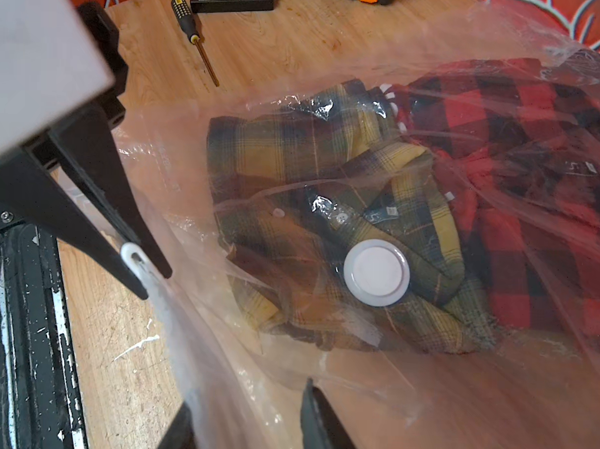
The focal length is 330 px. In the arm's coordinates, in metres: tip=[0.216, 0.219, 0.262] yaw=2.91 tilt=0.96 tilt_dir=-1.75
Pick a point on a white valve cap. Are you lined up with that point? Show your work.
White valve cap: at (370, 290)
Where the gripper would land if lowered straight down: (271, 414)
Offset right in the image ≈ 0.096 m
Offset up in the image ≈ 0.097 m
Image right, in the arm's axes = (cos(yaw), sin(yaw)) = (cos(2.91), sin(2.91)) = (-0.973, 0.230)
Image up, in the arm's axes = (-sin(yaw), cos(yaw)) = (-0.230, -0.973)
Move = offset right × image right + offset up × image up = 0.096 × (-0.973, 0.230) + 0.097 × (-0.230, -0.973) = (-0.116, -0.072) m
New position = tip + move = (0.216, 0.219) + (-0.116, -0.072) = (0.100, 0.147) m
Distance to move = √((-0.116)² + (-0.072)²) = 0.137 m
Lined up (within 0.02 m)? 0.137 ≥ 0.02, so no
